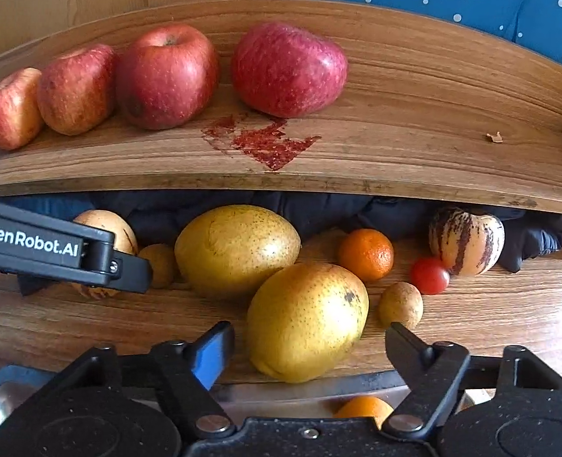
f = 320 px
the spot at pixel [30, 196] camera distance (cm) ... 17.7
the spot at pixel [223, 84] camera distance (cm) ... 22.3
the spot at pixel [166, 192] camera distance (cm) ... 18.7
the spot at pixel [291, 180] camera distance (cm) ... 16.7
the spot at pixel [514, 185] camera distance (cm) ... 16.6
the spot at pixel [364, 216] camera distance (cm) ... 20.7
